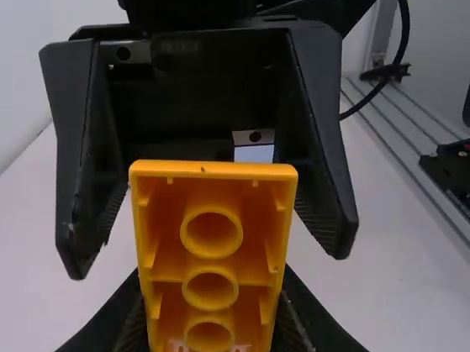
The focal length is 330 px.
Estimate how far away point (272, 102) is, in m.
0.141
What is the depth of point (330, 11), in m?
0.191
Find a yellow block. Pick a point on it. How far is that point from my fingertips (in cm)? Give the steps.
Where the fingertips would meet: pixel (209, 280), depth ≈ 9.5 cm
Yellow block: pixel (213, 220), depth ≈ 7.8 cm
Forward = object depth - fingertip depth = 7.8 - 9.5 = -1.7 cm
Right of the fingertips ≈ 0.1 cm
Down from the fingertips ≈ -2.0 cm
Straight-line distance = √(forward² + right² + down²) = √((-1.7)² + 0.1² + (-2.0)²) = 2.6 cm
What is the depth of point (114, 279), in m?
0.376
